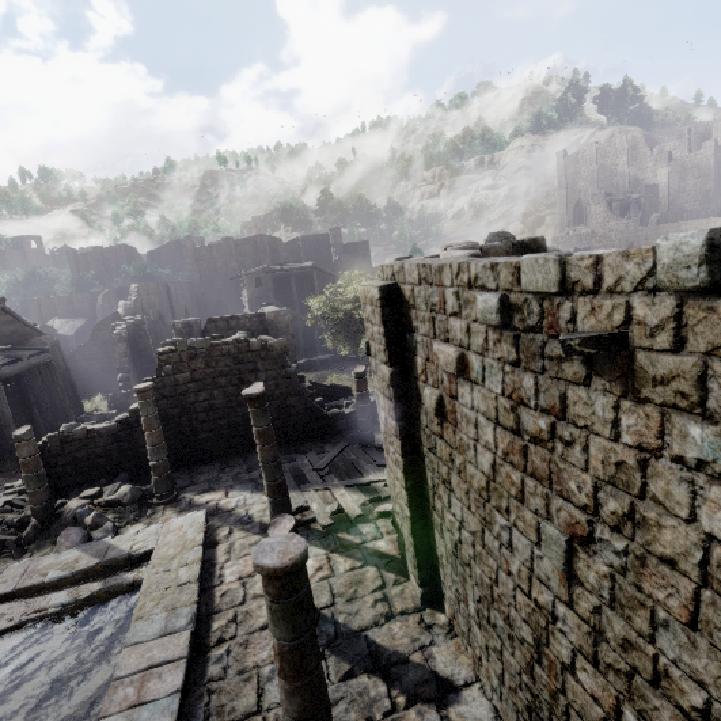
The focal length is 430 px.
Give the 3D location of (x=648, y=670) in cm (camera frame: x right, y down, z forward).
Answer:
(244, 261, 379)

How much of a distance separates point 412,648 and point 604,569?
5.44m

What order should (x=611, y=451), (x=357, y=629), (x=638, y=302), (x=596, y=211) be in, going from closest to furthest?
(x=638, y=302), (x=611, y=451), (x=357, y=629), (x=596, y=211)

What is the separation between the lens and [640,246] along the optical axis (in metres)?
43.9

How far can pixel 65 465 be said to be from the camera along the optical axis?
52.6 feet

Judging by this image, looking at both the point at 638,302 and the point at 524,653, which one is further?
the point at 524,653

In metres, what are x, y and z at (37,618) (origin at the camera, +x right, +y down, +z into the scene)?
(-7.61, 6.05, 10.68)

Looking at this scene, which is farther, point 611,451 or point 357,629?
point 357,629

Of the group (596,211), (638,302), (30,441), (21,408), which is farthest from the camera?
(596,211)

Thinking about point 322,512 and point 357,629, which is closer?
point 357,629

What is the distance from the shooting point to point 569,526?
445 centimetres

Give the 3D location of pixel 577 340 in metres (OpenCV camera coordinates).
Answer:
(1.77, -0.17, 3.50)

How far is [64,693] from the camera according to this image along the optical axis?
8.49 metres

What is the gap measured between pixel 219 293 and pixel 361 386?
45905mm

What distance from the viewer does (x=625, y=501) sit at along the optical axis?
368 cm

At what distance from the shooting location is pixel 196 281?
2191 inches

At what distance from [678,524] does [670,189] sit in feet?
234

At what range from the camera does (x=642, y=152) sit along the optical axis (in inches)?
2309

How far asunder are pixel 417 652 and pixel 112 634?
6.61 metres

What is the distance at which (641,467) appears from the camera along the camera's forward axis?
3.45 meters

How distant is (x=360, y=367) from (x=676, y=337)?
13.1 m

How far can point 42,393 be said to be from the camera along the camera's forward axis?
27.7m

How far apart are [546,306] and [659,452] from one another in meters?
1.58
